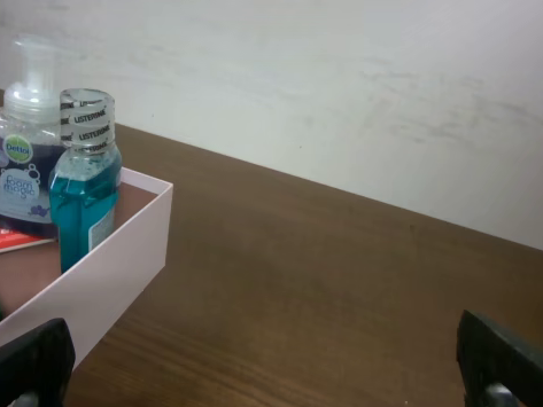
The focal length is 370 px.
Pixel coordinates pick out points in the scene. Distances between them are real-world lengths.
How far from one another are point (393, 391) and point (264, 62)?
18.48 inches

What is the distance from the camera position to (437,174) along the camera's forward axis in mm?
589

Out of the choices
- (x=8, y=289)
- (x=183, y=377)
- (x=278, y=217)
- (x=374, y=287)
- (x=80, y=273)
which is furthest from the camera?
(x=278, y=217)

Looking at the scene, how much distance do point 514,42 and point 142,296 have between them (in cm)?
54.8

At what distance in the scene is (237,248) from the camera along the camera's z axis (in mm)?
421

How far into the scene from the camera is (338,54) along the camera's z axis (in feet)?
1.79

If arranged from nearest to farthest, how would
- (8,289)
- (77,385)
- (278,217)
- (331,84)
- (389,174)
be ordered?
(77,385) < (8,289) < (278,217) < (331,84) < (389,174)

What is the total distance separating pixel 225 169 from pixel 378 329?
344mm

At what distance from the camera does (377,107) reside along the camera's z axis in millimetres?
565

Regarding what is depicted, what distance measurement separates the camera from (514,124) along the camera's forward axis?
53.9 cm

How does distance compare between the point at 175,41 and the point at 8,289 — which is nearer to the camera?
the point at 8,289

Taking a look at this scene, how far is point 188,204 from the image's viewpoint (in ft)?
1.57

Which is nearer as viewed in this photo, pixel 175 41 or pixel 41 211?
pixel 41 211

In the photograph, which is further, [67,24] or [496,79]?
[67,24]

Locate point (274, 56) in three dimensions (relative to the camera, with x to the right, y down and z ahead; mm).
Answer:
(5, -223, 566)

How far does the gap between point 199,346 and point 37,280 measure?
0.501ft

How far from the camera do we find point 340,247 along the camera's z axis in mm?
474

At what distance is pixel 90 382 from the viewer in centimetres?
24.7

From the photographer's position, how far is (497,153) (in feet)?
1.83

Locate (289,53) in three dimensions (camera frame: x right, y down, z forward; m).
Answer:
(0.027, -0.226, 0.559)

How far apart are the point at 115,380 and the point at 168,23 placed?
52.6 cm

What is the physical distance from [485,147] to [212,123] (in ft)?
1.38

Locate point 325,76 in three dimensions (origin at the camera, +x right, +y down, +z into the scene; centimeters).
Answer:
(8.0, -19.1, 56.3)
